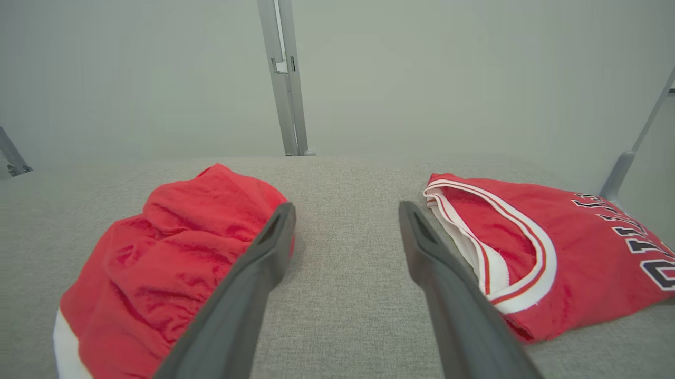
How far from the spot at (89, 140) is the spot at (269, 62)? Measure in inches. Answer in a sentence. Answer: In the real scene, the spot at (269, 62) and the spot at (89, 140) are separated by 24.3 inches, point to point.
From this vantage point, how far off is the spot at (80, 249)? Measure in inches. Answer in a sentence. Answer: The z-distance from the camera to the spot at (80, 249) is 10.7 inches.
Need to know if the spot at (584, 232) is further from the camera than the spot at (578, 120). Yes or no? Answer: No.
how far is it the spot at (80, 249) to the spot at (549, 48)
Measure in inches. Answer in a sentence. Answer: Taking depth into account, the spot at (80, 249) and the spot at (549, 48) are 36.7 inches apart.
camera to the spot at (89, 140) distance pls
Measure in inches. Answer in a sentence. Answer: The spot at (89, 140) sits 29.5 inches from the camera.
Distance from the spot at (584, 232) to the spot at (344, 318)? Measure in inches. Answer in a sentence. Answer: The straight-line distance between the spot at (344, 318) and the spot at (584, 232) is 9.0 inches.
